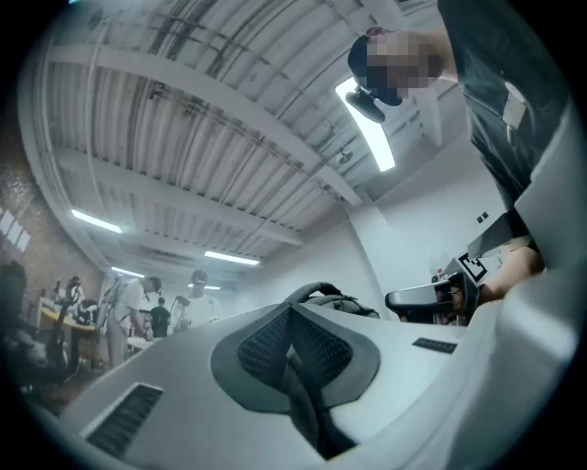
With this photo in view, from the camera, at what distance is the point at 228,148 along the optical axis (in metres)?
1.520

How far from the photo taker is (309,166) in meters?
1.608

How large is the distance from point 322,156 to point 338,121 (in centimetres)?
52.1

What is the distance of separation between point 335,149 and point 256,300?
14.053 feet

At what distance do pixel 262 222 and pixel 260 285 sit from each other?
2.285 metres

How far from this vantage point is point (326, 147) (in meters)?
1.734

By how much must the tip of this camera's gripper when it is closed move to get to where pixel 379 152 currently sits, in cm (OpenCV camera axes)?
(96.9, -94.9, 118.4)

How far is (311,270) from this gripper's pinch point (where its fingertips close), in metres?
3.055

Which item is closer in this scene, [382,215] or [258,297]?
[382,215]

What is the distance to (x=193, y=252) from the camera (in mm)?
3014

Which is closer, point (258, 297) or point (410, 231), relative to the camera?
point (410, 231)

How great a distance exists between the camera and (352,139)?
1597mm

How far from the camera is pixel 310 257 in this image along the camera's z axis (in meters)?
3.134

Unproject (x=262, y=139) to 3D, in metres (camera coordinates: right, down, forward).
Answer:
(-0.379, -1.156, 1.535)

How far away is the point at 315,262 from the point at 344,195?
1.603 meters

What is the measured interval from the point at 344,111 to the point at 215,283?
17.536 feet

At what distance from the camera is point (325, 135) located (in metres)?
1.592

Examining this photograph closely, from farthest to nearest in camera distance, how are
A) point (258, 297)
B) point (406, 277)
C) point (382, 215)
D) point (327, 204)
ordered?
point (258, 297) → point (327, 204) → point (382, 215) → point (406, 277)

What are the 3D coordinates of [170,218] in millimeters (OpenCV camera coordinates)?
(-2463, -258, 2237)

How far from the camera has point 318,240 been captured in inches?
122.13

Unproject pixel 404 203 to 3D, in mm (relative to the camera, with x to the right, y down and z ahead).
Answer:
(1994, -512, 2071)

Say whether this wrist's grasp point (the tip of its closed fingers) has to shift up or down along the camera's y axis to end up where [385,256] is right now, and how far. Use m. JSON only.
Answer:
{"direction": "down", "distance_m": 0.352}

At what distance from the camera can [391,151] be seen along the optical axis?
1255 millimetres

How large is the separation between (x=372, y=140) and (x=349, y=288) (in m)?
2.365

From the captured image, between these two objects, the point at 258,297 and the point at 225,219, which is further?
the point at 258,297

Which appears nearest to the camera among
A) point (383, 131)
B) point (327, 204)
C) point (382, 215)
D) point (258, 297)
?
point (383, 131)

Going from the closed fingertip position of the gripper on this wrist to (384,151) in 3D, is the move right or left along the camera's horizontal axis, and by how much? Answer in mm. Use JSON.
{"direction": "right", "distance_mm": 1025}
